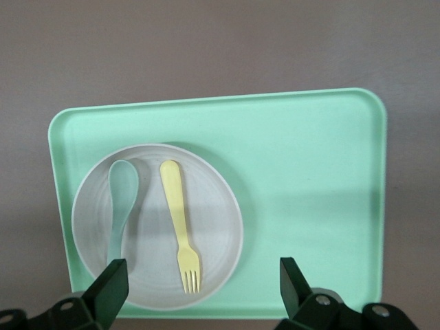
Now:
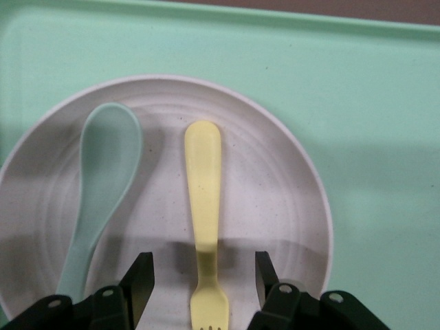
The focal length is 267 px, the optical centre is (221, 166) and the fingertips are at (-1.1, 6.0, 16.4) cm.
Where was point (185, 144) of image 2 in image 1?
[161, 174]
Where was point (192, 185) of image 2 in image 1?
[167, 194]
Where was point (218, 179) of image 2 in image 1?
[180, 190]
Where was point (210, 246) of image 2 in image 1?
[180, 224]
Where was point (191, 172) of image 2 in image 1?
[166, 188]
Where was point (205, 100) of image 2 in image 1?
[167, 150]
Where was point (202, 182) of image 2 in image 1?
[171, 192]
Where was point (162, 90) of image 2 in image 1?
[144, 149]
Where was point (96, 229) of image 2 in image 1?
[122, 222]
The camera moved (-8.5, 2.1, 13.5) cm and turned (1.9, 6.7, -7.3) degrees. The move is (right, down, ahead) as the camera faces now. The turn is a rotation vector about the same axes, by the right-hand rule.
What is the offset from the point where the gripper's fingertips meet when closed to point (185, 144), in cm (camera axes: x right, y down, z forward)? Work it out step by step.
In image 1: (161, 174)
Lens distortion: small
With the camera's turn undone = (161, 174) rotated by (-1.9, -6.7, 7.3) degrees = (126, 173)
Parallax in x = 126 − 185 = -59 px
Pixels from centre = 126 − 221 = -95 px
Depth = (focal length × move right − pixels from centre × move ahead) ÷ parallax = (267 × (-8.5) − (-95) × 13.5) ÷ (-59) = (-2269.5 − (-1282.5)) ÷ (-59) = -987 ÷ (-59) = 16.7 cm
Right of the camera = (x − centre x) × depth ÷ focal length = (185 − 221) × 16.7 ÷ 267 = -2.3 cm
Down from the camera = (y − centre y) × depth ÷ focal length = (144 − 166) × 16.7 ÷ 267 = -1.4 cm
From the fingertips = (right, down, depth) − fingertips = (-2.3, -1.4, 16.7) − (-1.1, 6.0, 16.4) = (-1.2, -7.4, 0.3) cm
Would closing now pinch that exact spot? no
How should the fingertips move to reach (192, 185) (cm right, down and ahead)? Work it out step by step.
In image 1: (167, 194)
Lens distortion: small
With the camera's turn undone = (167, 194) rotated by (-1.9, -6.7, 7.3) degrees = (130, 195)
Parallax in x = 130 − 192 = -62 px
Pixels from centre = 130 − 221 = -91 px
Depth = (focal length × move right − pixels from centre × move ahead) ÷ parallax = (267 × (-8.5) − (-91) × 13.5) ÷ (-62) = (-2269.5 − (-1228.5)) ÷ (-62) = -1041 ÷ (-62) = 16.8 cm
Right of the camera = (x − centre x) × depth ÷ focal length = (192 − 221) × 16.8 ÷ 267 = -1.8 cm
Down from the camera = (y − centre y) × depth ÷ focal length = (185 − 166) × 16.8 ÷ 267 = 1.2 cm
From the fingertips = (right, down, depth) − fingertips = (-1.8, 1.2, 16.8) − (-1.1, 6.0, 16.4) = (-0.7, -4.8, 0.4) cm
Would closing now pinch that exact spot? no
